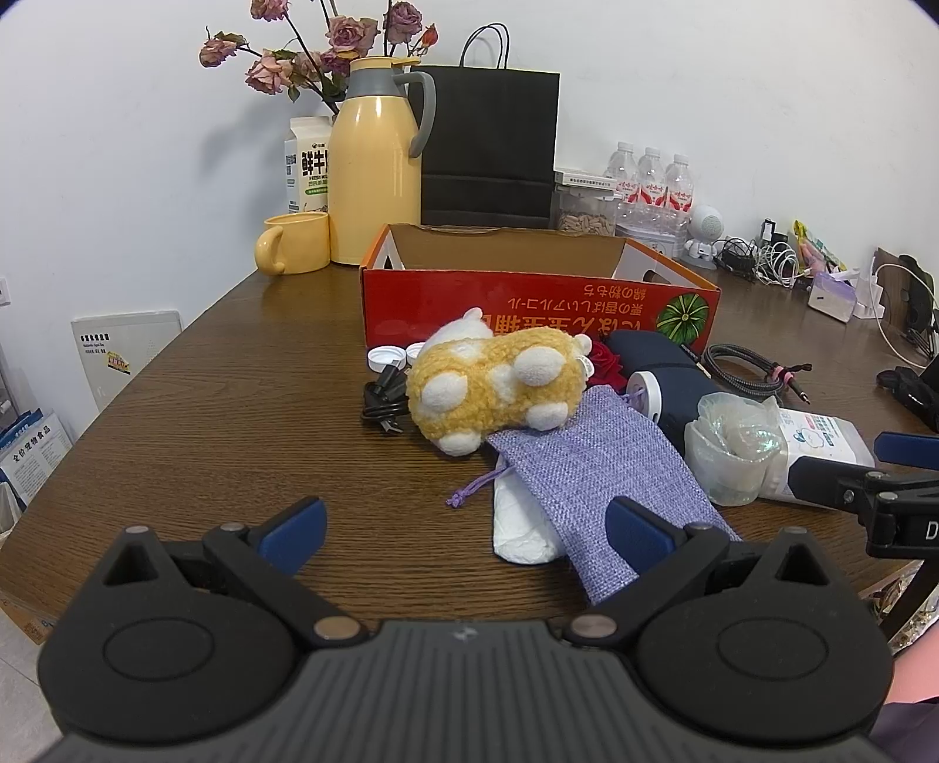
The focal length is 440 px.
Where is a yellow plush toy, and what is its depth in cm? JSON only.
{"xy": [474, 382], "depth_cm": 23.0}
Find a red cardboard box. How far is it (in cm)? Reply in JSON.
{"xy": [422, 276], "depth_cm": 33.4}
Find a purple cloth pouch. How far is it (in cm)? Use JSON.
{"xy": [611, 451], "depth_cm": 21.9}
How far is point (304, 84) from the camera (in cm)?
54.1
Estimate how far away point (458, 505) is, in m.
0.22
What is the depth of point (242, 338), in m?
0.39
